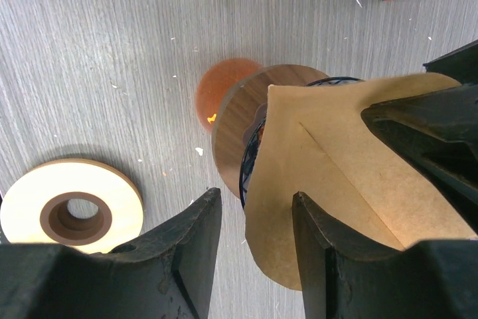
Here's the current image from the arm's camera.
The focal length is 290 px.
- left or right for the paper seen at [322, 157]
Reply in plain English.
- Looks like right.
- Report the distance the paper lies ahead of the fingertips along the gripper's heading. Round it. Reply in plain English.
- It's 1 cm.
